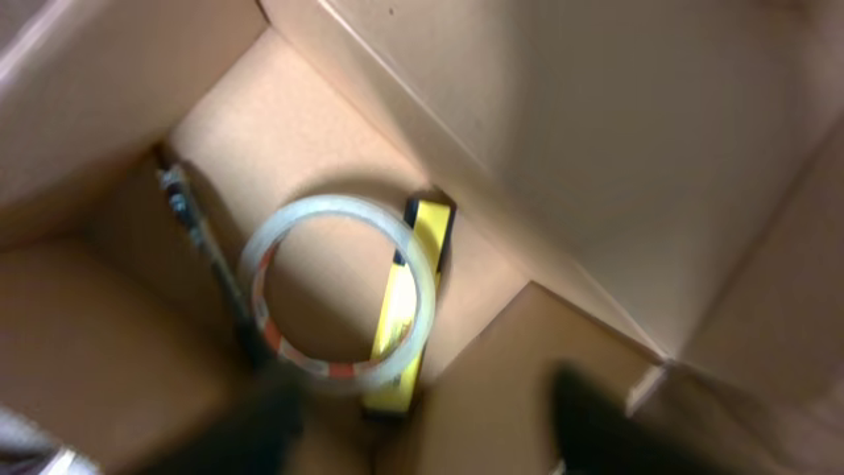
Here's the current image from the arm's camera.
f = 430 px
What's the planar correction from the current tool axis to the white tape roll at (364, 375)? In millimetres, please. left 26 millimetres / down 73 millimetres
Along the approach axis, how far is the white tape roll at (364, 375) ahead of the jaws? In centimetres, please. 8.5 centimetres
